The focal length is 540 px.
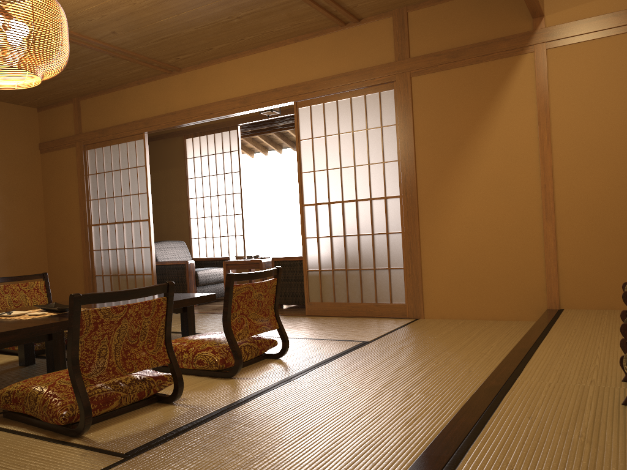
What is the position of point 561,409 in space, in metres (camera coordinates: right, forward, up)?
(0.81, 1.77, -0.54)

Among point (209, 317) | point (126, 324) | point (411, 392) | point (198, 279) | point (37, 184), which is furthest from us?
point (37, 184)

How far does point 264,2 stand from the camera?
13.4 feet

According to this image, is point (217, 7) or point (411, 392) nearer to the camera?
point (411, 392)

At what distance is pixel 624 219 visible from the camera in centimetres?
364

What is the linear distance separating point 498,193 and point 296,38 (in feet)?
7.43

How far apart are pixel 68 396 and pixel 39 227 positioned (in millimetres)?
5200

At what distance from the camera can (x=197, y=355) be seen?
9.42ft

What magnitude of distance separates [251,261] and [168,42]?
2.33 metres

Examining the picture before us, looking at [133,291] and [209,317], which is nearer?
[133,291]

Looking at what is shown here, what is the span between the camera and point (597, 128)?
146 inches

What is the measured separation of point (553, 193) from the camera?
12.6 feet

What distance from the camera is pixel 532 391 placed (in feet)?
6.52

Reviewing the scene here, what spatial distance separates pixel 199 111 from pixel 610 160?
3.68m

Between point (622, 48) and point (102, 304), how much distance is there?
379 centimetres

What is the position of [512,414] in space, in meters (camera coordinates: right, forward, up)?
(0.64, 1.76, -0.55)

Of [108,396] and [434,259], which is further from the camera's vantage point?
[434,259]

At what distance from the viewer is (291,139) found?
8.69 m

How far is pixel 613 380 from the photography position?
2.06m

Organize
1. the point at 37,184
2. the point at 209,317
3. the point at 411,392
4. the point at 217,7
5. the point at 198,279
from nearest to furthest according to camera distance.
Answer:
1. the point at 411,392
2. the point at 217,7
3. the point at 209,317
4. the point at 198,279
5. the point at 37,184

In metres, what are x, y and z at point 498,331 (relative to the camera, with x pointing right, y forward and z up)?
(1.24, 3.64, -0.58)

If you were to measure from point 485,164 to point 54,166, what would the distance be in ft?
16.8

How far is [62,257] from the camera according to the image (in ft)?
21.7
